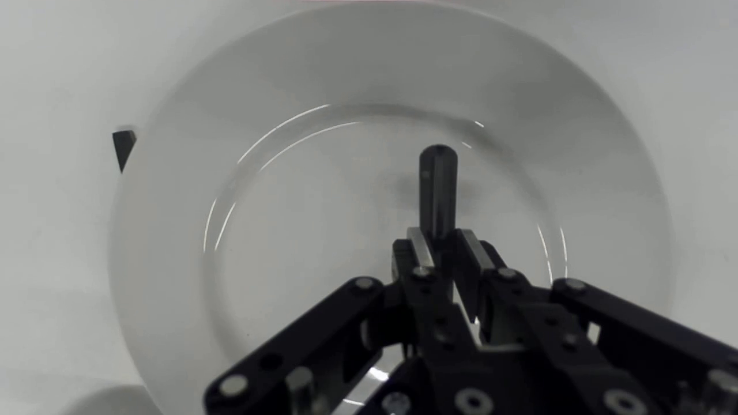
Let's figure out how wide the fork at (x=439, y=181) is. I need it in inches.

0.6 in

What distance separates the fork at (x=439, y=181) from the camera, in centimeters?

16.4 cm

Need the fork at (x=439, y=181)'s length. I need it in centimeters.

3.9 cm

